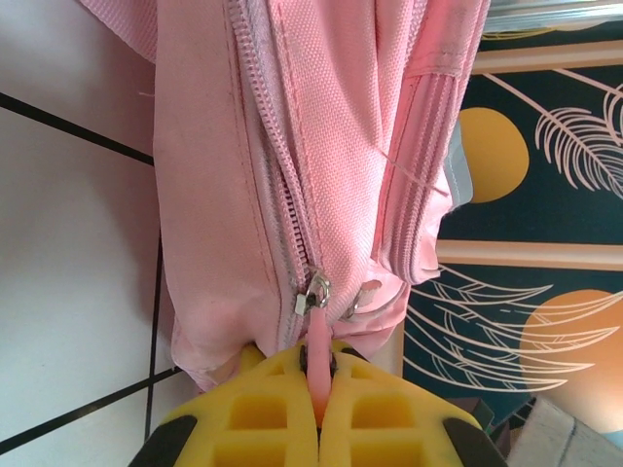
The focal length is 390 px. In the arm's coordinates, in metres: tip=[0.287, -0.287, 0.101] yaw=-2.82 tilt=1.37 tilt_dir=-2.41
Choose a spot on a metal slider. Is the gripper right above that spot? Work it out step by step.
Metal slider: pixel (311, 293)
Spot straight below the gripper: (16, 344)
Offset right in the image ~ 0.008 m
Offset up in the image ~ 0.018 m
Image right, in the arm's axes = (cos(yaw), sin(yaw)) = (cos(-2.82), sin(-2.82)) = (-0.949, -0.316)
Image up, in the arm's axes = (-sin(yaw), cos(yaw)) = (0.316, -0.949)
Move = offset right * image right + offset up * image up = 0.008 * (-0.949, -0.316) + 0.018 * (0.316, -0.949) = (-0.002, -0.020) m
New position = tip + move = (0.287, -0.287) + (-0.002, -0.020) = (0.285, -0.307) m
Length of the move = sqrt((-0.002)**2 + (-0.020)**2) = 0.02010 m
Lined up (within 0.02 m)? 0.02010 >= 0.02, so no
